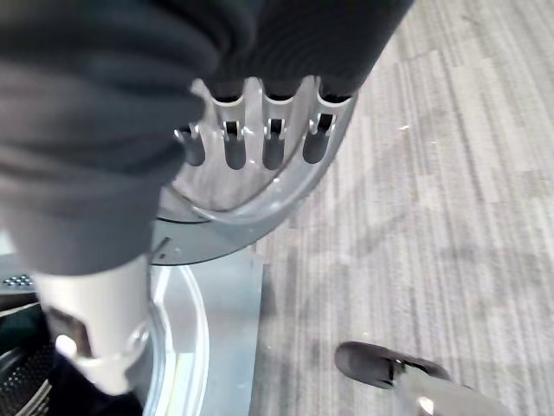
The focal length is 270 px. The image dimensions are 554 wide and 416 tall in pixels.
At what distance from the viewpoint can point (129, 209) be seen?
0.065m

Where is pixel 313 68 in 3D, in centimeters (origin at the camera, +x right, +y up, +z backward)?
(1.2, 4.4, -7.7)

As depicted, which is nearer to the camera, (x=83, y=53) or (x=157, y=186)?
(x=83, y=53)

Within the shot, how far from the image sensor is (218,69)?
6.9cm

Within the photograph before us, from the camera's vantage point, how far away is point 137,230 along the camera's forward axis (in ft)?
0.233

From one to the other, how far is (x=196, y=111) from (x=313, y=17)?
34 millimetres

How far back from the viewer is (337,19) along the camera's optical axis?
2.49 inches

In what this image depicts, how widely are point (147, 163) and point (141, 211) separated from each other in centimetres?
1.3

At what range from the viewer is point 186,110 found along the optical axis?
0.061 metres

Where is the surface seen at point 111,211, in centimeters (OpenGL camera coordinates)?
(-3.7, 0.3, -6.2)

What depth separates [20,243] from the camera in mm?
64

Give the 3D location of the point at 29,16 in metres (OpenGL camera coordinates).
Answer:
(-0.037, 0.032, -0.041)

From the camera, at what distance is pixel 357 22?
0.065m

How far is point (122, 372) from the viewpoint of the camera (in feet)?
0.331

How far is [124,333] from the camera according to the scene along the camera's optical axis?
91 mm

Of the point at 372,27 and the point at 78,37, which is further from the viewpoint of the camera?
the point at 372,27

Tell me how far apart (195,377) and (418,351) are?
37.4 cm

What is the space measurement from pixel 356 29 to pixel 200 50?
0.040 metres

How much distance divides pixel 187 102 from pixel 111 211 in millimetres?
30

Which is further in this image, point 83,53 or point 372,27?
point 372,27

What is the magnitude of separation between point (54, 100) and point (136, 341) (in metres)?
0.082
